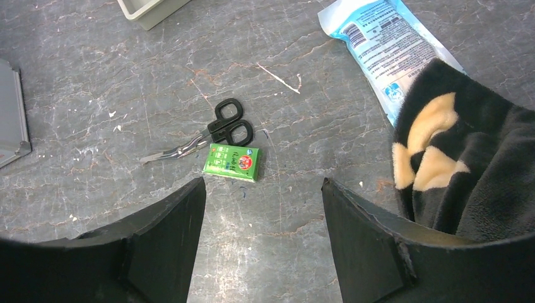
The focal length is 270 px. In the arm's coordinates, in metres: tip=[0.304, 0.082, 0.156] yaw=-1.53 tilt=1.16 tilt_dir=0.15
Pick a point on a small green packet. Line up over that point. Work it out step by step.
Small green packet: pixel (233, 161)
Going straight down, the gripper lands at: (296, 203)
Error right in the picture ≈ -0.064 m
Error up in the picture ≈ 0.044 m
Picture right, in the arm's axes = (cos(yaw), sin(yaw)) = (cos(-1.53), sin(-1.53)) = (0.041, -0.999)
Picture up, in the arm's axes = (-sin(yaw), cos(yaw)) = (0.999, 0.041)
Move = error right × picture right + error up × picture up = -0.064 × (0.041, -0.999) + 0.044 × (0.999, 0.041) = (0.041, 0.066) m
Target = tip + move = (0.304, 0.082) + (0.041, 0.066) = (0.345, 0.148) m
Distance to move = √(0.041² + 0.066²) = 0.078 m
Already lined up (within 0.02 m)? 0.078 ≥ 0.02, so no
